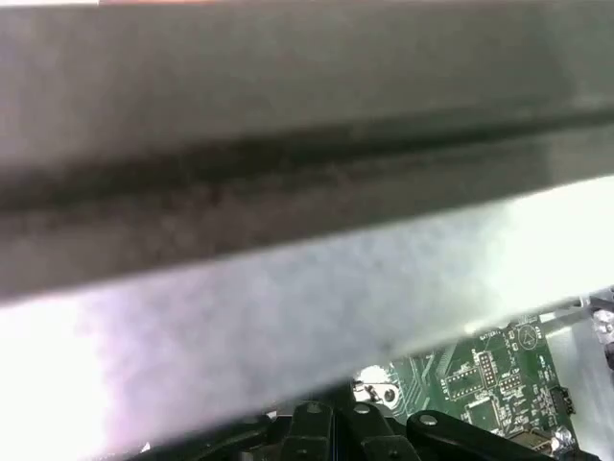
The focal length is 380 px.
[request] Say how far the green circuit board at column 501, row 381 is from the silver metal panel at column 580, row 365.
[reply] 71 mm.
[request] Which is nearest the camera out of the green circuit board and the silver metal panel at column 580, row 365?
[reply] The green circuit board.
